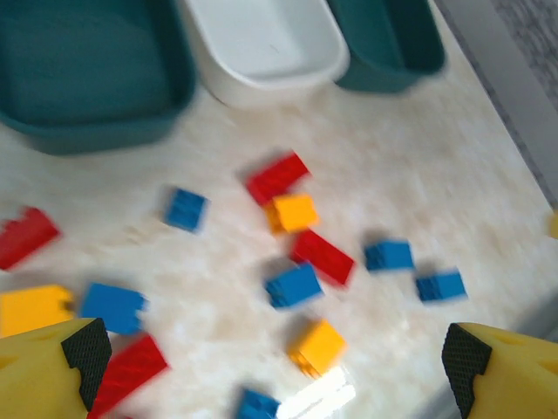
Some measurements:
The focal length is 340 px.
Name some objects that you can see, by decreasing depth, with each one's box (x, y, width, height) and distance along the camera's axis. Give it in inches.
1. dark green plastic bin: [329, 0, 117, 93], 20.3 in
2. white plastic bin: [186, 0, 163, 108], 16.2 in
3. blue toy brick: [416, 271, 50, 31], 14.9 in
4. blue toy brick: [364, 240, 50, 31], 14.3 in
5. red toy brick: [246, 152, 64, 54], 13.8 in
6. red toy brick: [290, 230, 65, 57], 13.7 in
7. yellow toy brick: [264, 195, 55, 39], 13.2 in
8. dark green plastic bin: [0, 0, 196, 155], 12.9 in
9. blue toy brick: [265, 264, 58, 44], 12.4 in
10. blue toy brick: [164, 189, 44, 43], 12.2 in
11. yellow toy brick: [288, 319, 58, 59], 12.0 in
12. blue toy brick: [79, 283, 67, 52], 10.1 in
13. red toy brick: [87, 335, 81, 84], 10.1 in
14. yellow toy brick: [549, 210, 9, 29], 9.9 in
15. red toy brick: [0, 207, 60, 63], 9.8 in
16. yellow toy brick: [0, 285, 73, 52], 9.2 in

